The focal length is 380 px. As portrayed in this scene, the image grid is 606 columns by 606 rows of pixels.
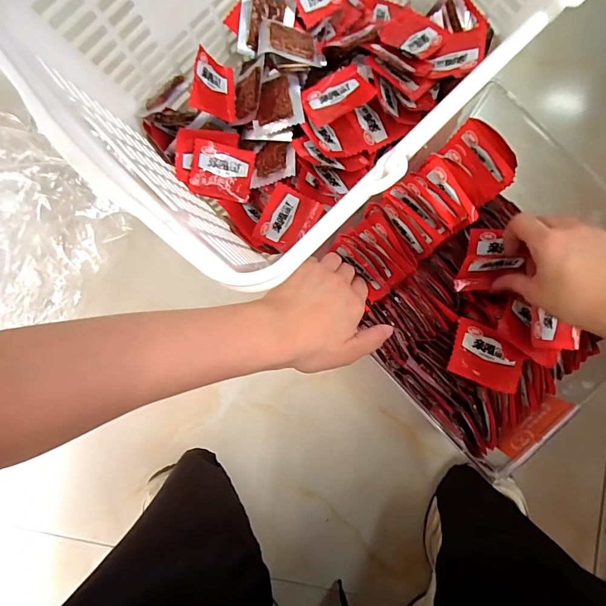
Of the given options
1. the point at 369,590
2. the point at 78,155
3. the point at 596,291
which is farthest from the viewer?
the point at 369,590

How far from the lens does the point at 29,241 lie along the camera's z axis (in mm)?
471

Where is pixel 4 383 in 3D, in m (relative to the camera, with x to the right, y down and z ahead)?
(-0.139, 0.037, 0.175)

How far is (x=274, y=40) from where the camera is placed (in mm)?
392

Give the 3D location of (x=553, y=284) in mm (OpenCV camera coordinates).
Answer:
(205, -15, 307)

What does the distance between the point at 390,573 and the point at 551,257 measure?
40.7cm

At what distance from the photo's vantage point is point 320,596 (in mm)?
459

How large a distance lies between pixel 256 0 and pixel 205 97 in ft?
0.41

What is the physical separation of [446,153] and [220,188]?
0.25 meters

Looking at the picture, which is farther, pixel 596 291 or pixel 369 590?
pixel 369 590

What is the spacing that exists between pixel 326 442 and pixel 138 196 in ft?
1.18

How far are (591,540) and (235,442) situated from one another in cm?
44.0

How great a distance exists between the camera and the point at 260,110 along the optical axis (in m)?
0.41

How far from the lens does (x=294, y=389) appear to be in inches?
18.63

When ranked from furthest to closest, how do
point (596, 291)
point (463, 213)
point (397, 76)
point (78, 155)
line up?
1. point (397, 76)
2. point (463, 213)
3. point (596, 291)
4. point (78, 155)

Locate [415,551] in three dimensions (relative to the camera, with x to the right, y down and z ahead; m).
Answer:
(0.135, 0.299, 0.453)

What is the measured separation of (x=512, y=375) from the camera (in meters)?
0.39

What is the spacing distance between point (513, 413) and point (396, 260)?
20.5 cm

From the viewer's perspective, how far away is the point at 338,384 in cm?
46.9

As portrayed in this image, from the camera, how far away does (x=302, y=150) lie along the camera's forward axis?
1.330ft

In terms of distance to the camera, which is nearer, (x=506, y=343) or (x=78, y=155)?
(x=78, y=155)

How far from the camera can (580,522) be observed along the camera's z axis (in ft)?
1.47

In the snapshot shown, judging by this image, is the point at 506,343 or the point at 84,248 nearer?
the point at 506,343
